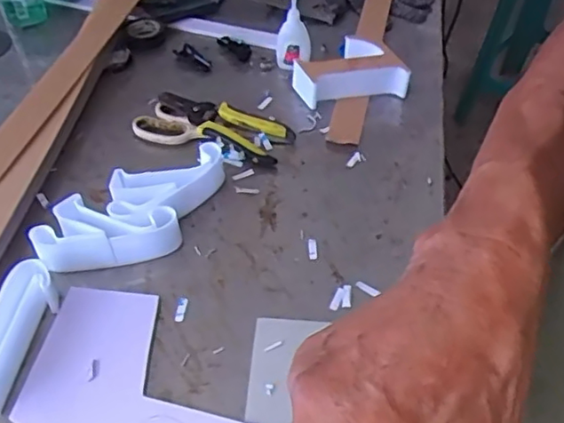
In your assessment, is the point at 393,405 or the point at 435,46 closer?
the point at 393,405

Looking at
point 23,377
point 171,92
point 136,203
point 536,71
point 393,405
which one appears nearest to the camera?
point 393,405

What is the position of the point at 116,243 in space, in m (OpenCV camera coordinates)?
(-0.158, 0.031, 0.578)

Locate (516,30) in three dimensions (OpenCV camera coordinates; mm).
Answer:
(735, -567, 1932)

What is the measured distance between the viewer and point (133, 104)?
2.518 feet

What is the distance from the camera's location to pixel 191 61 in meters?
0.840

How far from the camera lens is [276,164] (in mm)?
693

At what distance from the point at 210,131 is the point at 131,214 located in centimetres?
16.4

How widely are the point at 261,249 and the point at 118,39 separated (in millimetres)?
410

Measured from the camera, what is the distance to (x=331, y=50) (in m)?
0.866

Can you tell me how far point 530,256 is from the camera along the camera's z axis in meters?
0.235

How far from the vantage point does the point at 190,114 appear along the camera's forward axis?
0.722 m

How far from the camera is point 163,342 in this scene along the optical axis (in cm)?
53.9

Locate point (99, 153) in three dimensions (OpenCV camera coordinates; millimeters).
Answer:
(-214, -68, 705)

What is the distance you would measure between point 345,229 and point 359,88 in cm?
22.7

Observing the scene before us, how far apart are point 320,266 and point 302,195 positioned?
96mm

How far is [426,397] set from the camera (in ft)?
0.659

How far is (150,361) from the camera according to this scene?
52.7 centimetres

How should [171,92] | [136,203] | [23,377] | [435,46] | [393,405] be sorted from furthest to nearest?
[435,46], [171,92], [136,203], [23,377], [393,405]

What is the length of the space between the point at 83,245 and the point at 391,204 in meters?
0.320

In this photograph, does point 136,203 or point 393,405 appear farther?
point 136,203

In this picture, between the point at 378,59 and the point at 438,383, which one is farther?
the point at 378,59

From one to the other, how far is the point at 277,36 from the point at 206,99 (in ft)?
0.469
